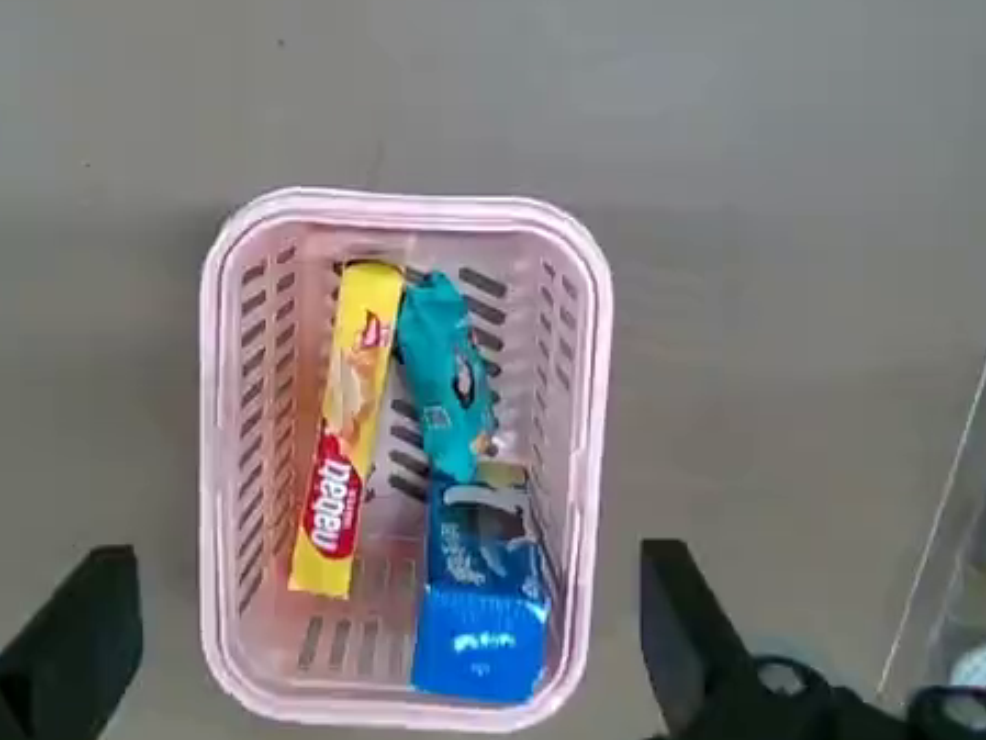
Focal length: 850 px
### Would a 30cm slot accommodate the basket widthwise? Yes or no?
yes

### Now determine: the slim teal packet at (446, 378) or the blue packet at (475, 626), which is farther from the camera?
slim teal packet

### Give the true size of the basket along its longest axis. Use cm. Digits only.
27.8

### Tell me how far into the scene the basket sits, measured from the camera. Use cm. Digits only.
40.4

